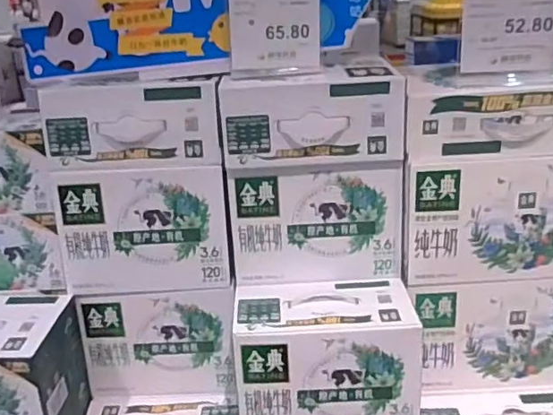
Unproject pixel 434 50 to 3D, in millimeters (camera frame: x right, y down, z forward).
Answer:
(473, -472, 1636)

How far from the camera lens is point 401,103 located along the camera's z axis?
0.854m

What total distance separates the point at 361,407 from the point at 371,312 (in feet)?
0.517

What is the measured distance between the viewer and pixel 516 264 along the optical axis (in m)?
0.974

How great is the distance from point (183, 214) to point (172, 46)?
0.986 feet

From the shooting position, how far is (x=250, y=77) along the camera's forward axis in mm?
904

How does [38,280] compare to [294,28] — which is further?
[38,280]

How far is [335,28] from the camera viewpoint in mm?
916

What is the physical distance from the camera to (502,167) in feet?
2.947

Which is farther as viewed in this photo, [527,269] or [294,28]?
[527,269]

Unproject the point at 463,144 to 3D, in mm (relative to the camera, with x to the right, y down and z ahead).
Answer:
(297, -102, 883)

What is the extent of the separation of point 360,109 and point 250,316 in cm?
37.1

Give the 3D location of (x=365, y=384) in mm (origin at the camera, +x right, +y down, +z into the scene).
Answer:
(138, 273, 906)

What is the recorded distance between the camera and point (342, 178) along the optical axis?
3.028 ft

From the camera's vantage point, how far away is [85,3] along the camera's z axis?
3.145 feet

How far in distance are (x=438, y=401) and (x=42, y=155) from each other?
836 mm

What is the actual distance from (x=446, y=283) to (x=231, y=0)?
602 mm

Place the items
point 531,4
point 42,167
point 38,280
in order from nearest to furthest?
point 531,4, point 42,167, point 38,280

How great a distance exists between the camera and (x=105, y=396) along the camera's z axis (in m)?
1.108

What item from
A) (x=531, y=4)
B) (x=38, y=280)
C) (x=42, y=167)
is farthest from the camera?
(x=38, y=280)

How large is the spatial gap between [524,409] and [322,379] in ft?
1.330

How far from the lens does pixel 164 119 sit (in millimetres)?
890

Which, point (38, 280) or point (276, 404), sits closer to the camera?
point (276, 404)
